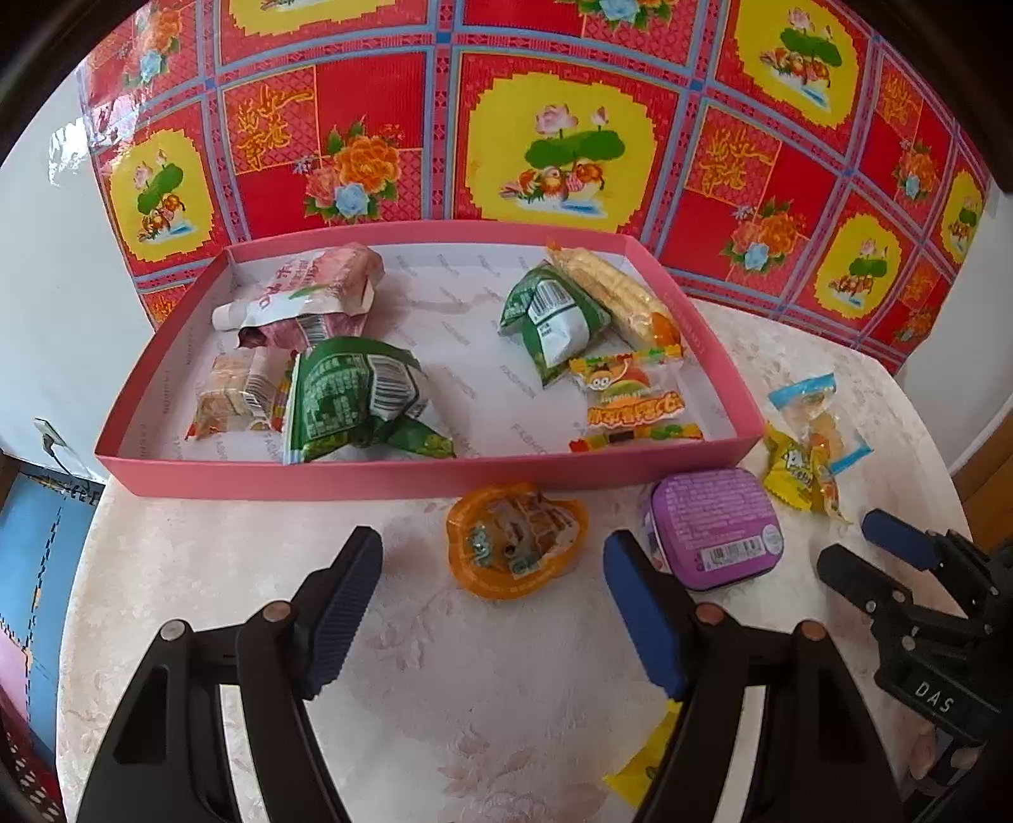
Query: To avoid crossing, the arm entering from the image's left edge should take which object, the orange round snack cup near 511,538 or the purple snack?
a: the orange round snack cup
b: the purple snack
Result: a
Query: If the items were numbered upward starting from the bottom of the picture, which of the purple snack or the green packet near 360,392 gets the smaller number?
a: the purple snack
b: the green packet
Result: a
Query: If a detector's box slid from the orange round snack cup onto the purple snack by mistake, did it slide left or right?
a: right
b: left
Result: a
